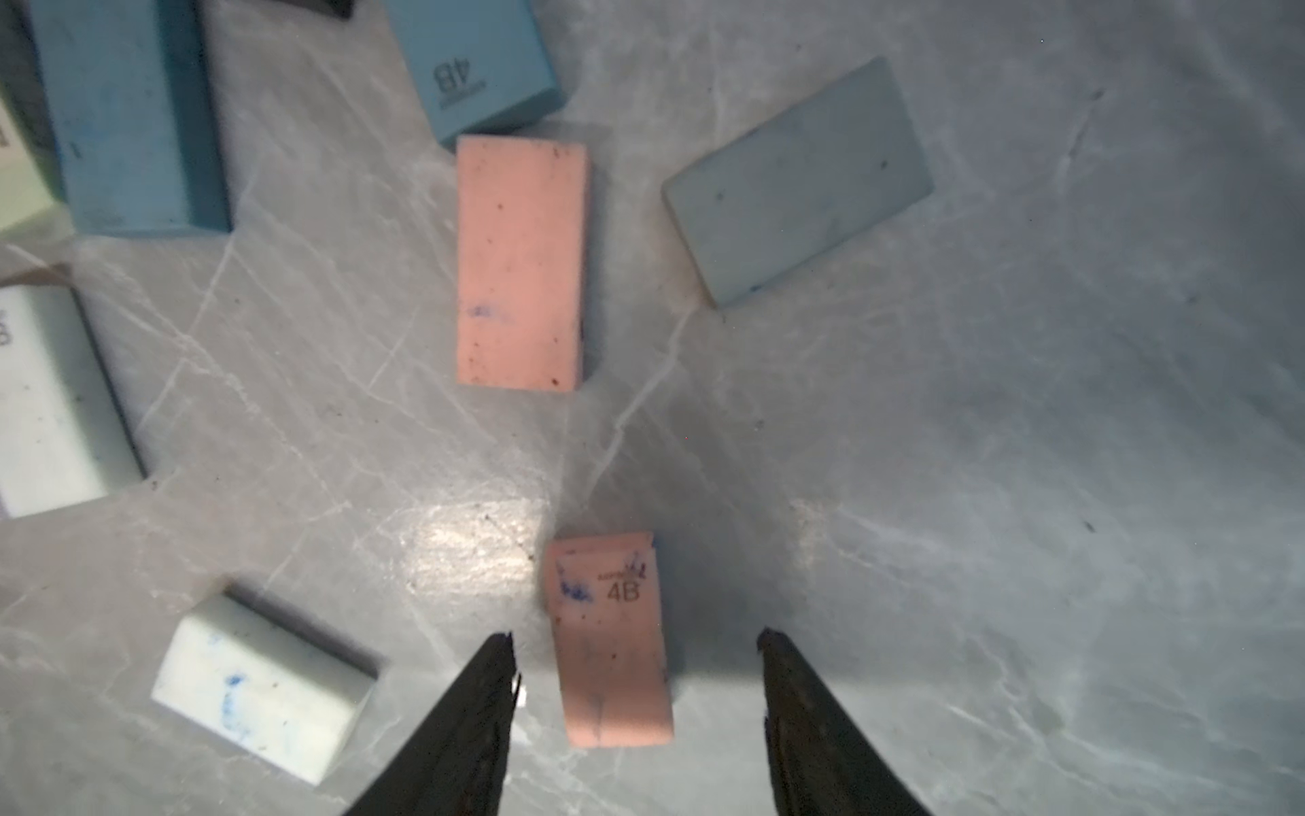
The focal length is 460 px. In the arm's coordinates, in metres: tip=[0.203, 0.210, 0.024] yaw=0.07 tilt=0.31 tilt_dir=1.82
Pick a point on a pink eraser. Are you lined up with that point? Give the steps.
Pink eraser: pixel (614, 657)
Where the gripper would land: (642, 640)
Error right in the image: about -0.006 m
Error up in the image: about -0.004 m
Image right, in the arm's axes = (cos(yaw), sin(yaw)) = (cos(0.07), sin(0.07)) = (0.998, 0.070)
Image up, in the arm's axes = (-sin(yaw), cos(yaw)) = (-0.070, 0.998)
Move = error right * image right + error up * image up = -0.006 * (0.998, 0.070) + (-0.004) * (-0.070, 0.998) = (-0.006, -0.004) m
Target = tip + move = (0.203, 0.210) + (-0.006, -0.004) = (0.197, 0.206) m
Length of the move = sqrt((-0.006)^2 + (-0.004)^2) = 0.007 m
Lined up (within 0.02 m)? 0.007 < 0.02, so yes
